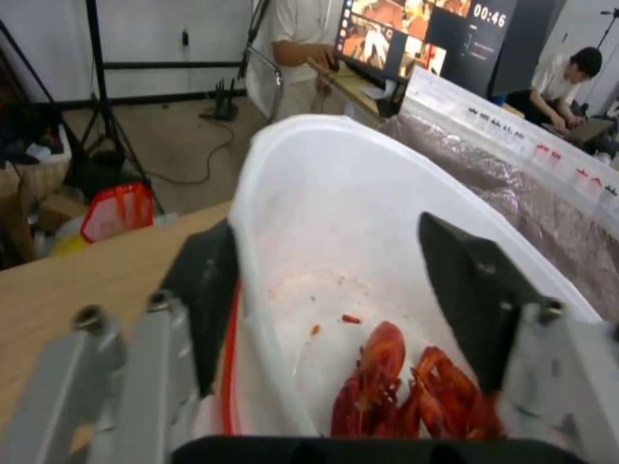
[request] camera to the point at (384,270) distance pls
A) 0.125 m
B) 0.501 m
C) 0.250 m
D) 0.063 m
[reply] C
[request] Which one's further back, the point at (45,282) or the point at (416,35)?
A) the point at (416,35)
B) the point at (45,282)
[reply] A
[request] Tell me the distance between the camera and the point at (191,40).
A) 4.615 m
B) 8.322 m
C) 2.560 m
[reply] C
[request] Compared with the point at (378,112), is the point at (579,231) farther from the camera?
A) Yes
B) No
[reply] B
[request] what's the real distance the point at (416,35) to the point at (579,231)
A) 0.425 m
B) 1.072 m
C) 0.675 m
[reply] B
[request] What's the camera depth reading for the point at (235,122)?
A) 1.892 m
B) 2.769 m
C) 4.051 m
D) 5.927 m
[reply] B
